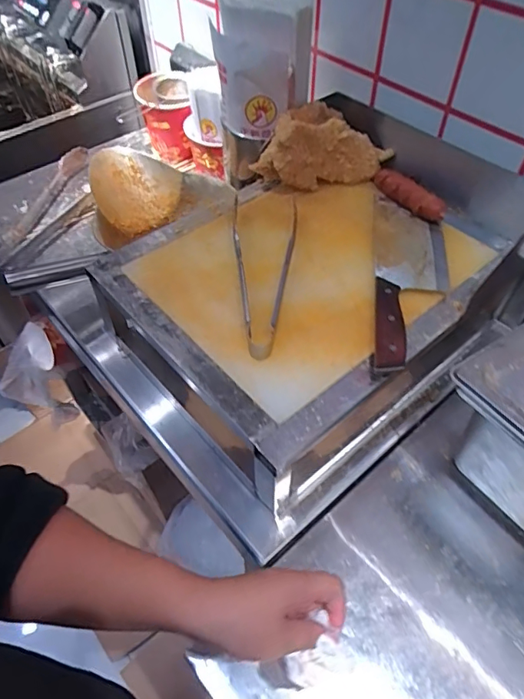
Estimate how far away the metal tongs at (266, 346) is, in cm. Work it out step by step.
Edge pixels: (236, 192), (262, 360)
Actual size ≈ 19.0 cm
Apparent size = √((262 − 236)² + (360 − 192)²) = 170 px
Focal length ≈ 500 px
Distance = focal length × actual size ÷ apparent size = 500 × 19.0 ÷ 170 = 55.9 cm
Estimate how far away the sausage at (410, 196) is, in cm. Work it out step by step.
Edge pixels: (376, 174), (443, 217)
Actual size ≈ 10.3 cm
Apparent size = √((443 − 376)² + (217 − 174)²) = 80 px
Distance = focal length × actual size ÷ apparent size = 500 × 10.3 ÷ 80 = 64.4 cm
